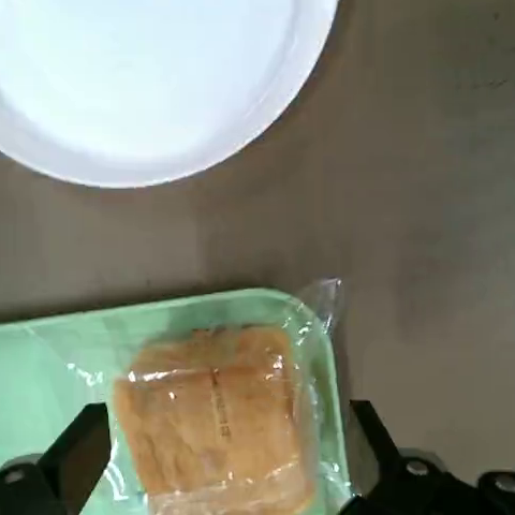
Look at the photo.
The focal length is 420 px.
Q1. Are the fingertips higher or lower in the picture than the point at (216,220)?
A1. lower

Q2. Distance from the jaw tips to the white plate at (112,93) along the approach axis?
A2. 49 mm

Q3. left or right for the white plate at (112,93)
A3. left

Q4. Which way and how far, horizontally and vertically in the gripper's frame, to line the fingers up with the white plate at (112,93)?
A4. 57 mm left, 126 mm up

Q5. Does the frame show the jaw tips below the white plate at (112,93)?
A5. yes

